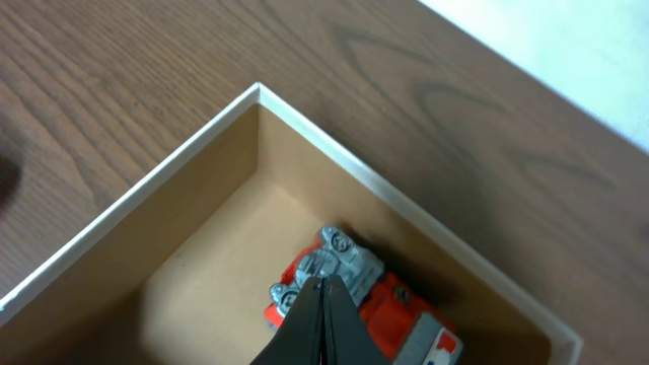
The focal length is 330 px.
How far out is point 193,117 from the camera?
0.25 m

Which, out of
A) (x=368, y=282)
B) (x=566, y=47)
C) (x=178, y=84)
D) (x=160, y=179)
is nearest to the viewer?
(x=160, y=179)

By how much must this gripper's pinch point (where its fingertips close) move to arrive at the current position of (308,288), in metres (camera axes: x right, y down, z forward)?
(-0.003, -0.007, -0.009)

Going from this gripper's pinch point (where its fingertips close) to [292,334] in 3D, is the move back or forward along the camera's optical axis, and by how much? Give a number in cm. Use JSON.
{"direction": "back", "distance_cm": 2.9}

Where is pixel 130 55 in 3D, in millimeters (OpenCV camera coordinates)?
(-154, -102, 264)

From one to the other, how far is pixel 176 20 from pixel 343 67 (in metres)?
0.15

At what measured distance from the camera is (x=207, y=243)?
22.2 centimetres

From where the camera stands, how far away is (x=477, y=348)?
18.0 cm

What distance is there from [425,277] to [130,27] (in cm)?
29.8

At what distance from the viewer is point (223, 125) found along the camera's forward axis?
15.2 cm

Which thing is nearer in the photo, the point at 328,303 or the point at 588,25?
the point at 328,303

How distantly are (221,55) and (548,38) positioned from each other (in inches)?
11.69

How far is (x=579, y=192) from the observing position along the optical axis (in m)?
0.30

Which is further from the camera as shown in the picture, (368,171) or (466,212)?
(466,212)

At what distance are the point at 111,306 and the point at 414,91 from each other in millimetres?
283

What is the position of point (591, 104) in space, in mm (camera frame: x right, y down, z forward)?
(268, -75, 323)

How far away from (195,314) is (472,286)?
163 millimetres

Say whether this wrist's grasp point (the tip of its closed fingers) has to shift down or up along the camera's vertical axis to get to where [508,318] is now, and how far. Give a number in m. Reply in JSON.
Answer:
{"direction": "down", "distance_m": 0.032}

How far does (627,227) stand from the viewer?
291 mm

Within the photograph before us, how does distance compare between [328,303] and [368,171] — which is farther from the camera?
[368,171]

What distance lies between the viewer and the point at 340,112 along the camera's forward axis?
0.919 ft

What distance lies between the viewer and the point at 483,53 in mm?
337

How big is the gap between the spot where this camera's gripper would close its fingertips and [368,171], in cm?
7.4

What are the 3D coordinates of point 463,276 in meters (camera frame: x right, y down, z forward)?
(0.069, 0.046, 0.159)

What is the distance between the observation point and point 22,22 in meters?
0.26

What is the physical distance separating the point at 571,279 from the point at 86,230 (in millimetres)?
328

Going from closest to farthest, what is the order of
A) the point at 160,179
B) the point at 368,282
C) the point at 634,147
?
the point at 160,179
the point at 368,282
the point at 634,147
